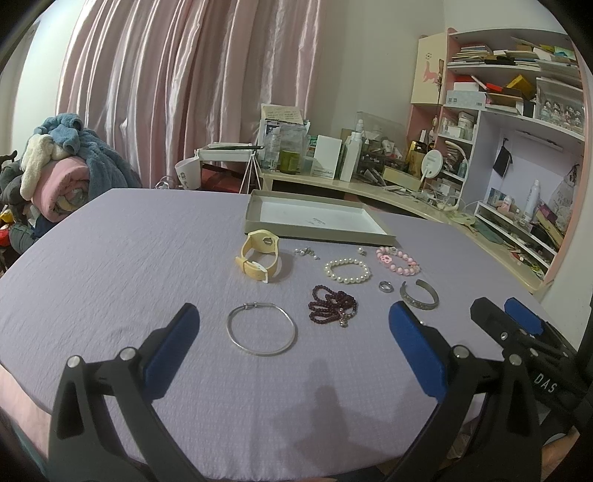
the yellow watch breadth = 5.7 centimetres
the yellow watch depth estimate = 33.7 centimetres
